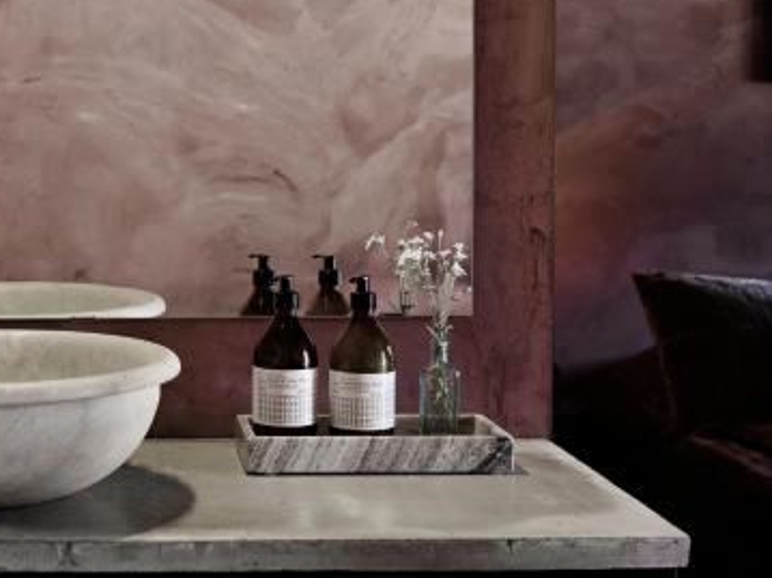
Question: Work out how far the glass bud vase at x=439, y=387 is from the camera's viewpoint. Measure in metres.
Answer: The range from the camera to the glass bud vase at x=439, y=387 is 2.19 m.

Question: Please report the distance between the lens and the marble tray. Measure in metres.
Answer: Relative to the camera, the marble tray sits at a depth of 2.08 m.

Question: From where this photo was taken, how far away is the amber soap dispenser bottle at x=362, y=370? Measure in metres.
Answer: In this image, the depth of the amber soap dispenser bottle at x=362, y=370 is roughly 2.15 m.

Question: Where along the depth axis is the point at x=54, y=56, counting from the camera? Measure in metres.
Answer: The z-distance from the camera to the point at x=54, y=56 is 2.29 m.

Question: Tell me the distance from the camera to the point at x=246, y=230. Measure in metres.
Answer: The range from the camera to the point at x=246, y=230 is 2.29 m.

